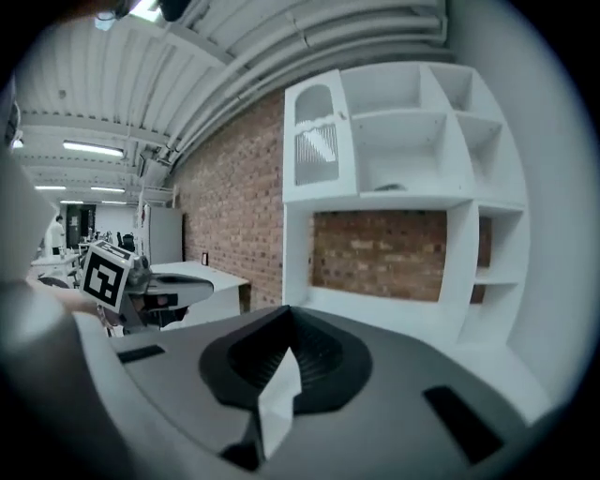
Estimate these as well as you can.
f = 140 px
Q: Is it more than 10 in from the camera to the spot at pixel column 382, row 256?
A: Yes.
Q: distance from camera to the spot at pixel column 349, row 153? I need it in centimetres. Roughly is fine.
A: It's about 44 cm away.
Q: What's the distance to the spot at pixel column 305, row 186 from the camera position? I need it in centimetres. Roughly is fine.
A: The depth is 54 cm.
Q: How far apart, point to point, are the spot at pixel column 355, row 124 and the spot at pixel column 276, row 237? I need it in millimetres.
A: Best guess: 820 mm.
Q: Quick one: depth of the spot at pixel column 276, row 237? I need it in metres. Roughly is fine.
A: Somewhere near 1.02 m.
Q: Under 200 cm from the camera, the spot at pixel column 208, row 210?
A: Yes.
